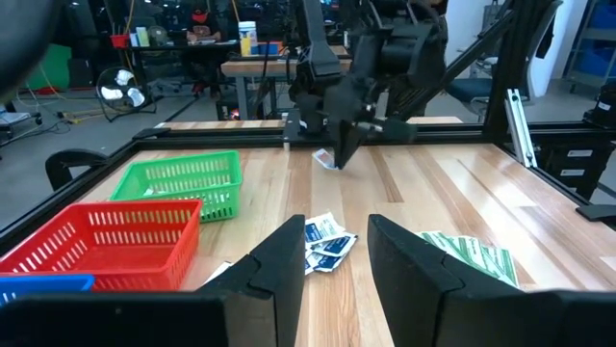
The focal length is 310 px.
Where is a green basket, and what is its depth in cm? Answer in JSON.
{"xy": [202, 176], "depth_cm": 47.9}
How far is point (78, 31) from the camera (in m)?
4.363
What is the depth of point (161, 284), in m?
0.273
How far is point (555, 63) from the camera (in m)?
3.683
